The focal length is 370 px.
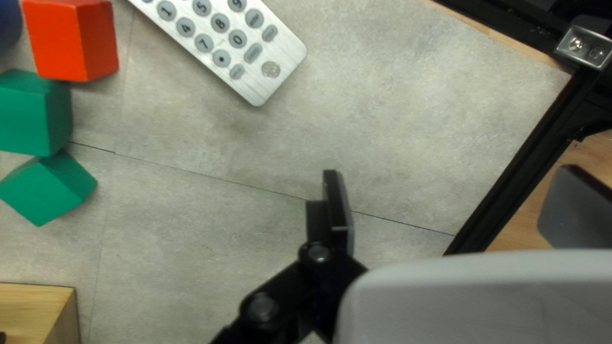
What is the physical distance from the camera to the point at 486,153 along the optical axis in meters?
0.290

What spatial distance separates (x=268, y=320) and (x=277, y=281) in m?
0.014

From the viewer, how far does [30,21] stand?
18.4 cm

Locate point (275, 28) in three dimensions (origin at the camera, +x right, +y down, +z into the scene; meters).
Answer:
(-0.017, -0.081, 0.208)

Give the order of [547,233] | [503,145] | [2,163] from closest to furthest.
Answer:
1. [547,233]
2. [2,163]
3. [503,145]

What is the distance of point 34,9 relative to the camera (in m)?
0.182

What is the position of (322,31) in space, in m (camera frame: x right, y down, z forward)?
(0.010, -0.088, 0.230)

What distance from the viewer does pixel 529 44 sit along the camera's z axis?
0.245 metres

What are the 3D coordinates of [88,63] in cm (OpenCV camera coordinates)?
(-11.7, -5.9, 20.1)

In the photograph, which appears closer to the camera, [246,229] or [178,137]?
[178,137]

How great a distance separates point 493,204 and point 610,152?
10.6cm

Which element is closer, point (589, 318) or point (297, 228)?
point (589, 318)

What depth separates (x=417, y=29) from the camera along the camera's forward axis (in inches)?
9.23

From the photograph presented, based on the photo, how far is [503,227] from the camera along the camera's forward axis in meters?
0.313

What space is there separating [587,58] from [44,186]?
36.2cm

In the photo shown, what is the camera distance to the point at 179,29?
0.203 m

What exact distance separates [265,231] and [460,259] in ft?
0.784

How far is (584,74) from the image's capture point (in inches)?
9.86

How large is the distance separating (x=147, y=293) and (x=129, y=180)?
0.121 m

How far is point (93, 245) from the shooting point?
11.70 inches

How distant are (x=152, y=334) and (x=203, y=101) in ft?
0.825

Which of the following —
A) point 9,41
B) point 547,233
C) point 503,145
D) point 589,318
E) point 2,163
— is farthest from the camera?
point 503,145

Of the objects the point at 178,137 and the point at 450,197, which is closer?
the point at 178,137
